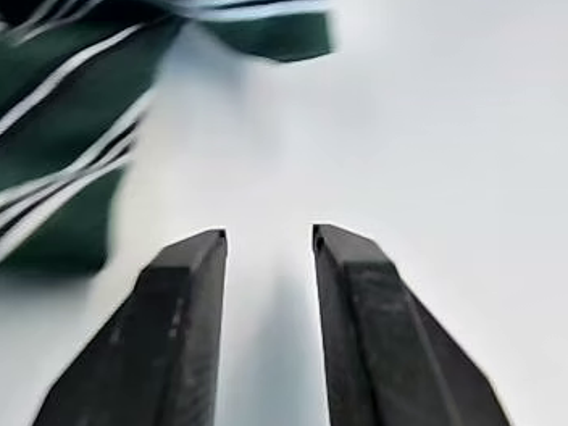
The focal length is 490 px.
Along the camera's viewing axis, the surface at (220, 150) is 13.2 centimeters out.
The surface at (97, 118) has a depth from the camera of 11.4 centimeters.
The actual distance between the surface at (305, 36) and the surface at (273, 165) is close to 3.6 centimeters.
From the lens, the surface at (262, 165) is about 13.4 centimeters away.
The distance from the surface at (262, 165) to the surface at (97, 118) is 4.4 centimeters.
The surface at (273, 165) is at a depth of 13.5 centimeters.
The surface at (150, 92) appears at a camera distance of 12.7 centimeters.
